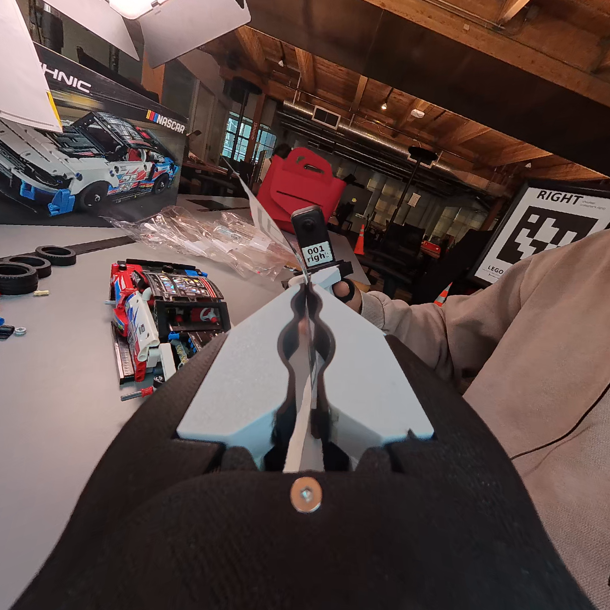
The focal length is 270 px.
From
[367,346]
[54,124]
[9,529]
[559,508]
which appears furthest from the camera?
[54,124]

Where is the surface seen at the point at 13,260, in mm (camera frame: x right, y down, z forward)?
(-360, -55, 340)

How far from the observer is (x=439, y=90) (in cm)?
328.3

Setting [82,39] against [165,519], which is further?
[82,39]

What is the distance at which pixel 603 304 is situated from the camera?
0.269m

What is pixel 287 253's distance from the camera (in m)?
0.656

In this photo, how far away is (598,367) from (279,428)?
321 millimetres

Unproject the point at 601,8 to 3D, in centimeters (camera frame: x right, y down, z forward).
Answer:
(290.8, -290.1, 266.3)

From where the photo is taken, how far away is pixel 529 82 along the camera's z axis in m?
3.152

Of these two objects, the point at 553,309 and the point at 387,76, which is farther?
the point at 387,76

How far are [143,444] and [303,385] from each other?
0.921ft

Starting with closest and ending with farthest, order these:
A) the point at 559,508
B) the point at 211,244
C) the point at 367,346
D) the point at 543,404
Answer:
1. the point at 367,346
2. the point at 559,508
3. the point at 543,404
4. the point at 211,244

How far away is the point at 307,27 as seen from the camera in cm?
331.3

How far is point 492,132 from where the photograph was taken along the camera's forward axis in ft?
16.329

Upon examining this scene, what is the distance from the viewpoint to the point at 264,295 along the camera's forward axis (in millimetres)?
539

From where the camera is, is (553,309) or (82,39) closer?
(553,309)

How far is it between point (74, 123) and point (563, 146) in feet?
16.315

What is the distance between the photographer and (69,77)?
431mm

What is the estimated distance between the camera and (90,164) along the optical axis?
0.503 meters

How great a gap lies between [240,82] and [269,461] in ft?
20.867

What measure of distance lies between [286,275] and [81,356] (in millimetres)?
496

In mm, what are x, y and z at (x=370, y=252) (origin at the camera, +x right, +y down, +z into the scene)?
(403, -322, 1644)

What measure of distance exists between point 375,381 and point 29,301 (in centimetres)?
39.3
